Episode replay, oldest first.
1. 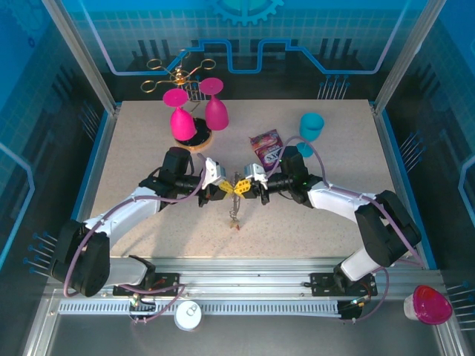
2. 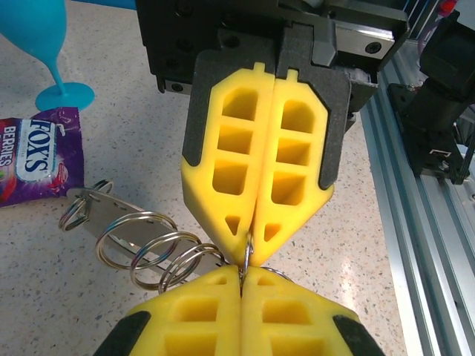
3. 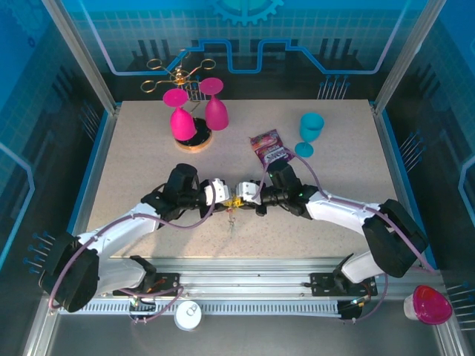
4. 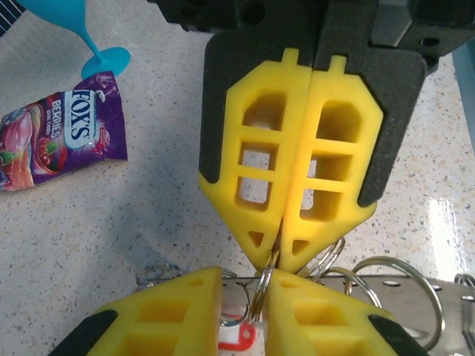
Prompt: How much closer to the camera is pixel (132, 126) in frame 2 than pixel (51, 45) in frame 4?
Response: 0.098 metres

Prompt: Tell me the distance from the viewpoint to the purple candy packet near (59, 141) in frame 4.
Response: 0.303 metres

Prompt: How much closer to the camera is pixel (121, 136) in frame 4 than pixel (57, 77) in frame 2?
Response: 0.055 metres

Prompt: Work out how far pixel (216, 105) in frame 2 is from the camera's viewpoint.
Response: 0.091 metres

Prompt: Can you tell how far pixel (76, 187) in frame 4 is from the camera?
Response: 0.306 metres

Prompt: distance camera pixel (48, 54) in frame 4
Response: 0.462 metres

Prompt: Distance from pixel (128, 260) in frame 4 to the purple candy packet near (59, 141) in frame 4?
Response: 0.154 metres

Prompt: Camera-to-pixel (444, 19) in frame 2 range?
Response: 0.333 metres

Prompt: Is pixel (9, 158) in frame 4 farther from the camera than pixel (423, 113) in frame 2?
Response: no

